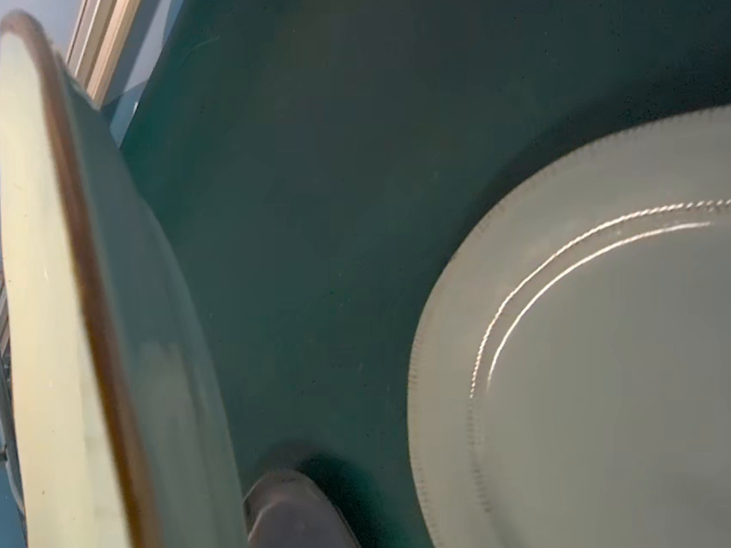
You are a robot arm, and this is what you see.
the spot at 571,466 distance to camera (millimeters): 264
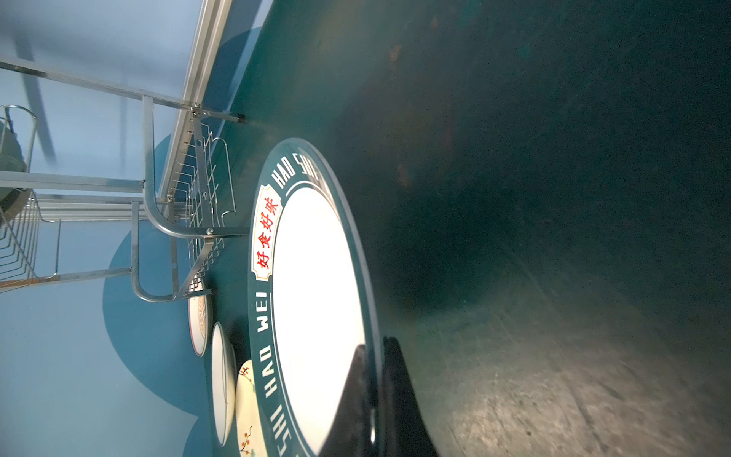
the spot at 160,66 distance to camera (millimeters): 473
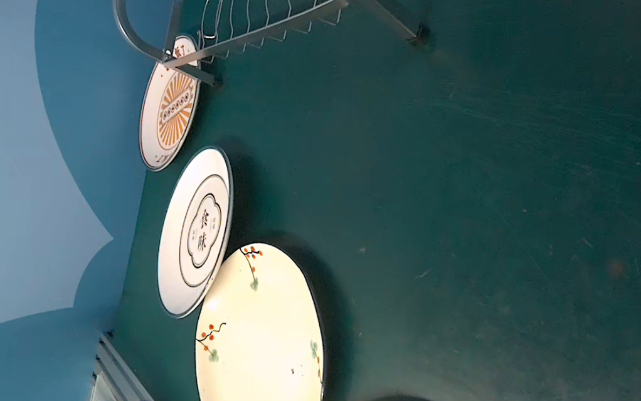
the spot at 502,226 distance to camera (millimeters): 275
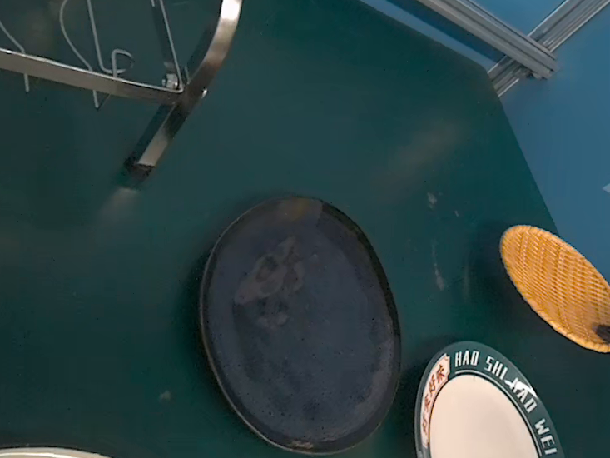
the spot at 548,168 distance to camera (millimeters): 889
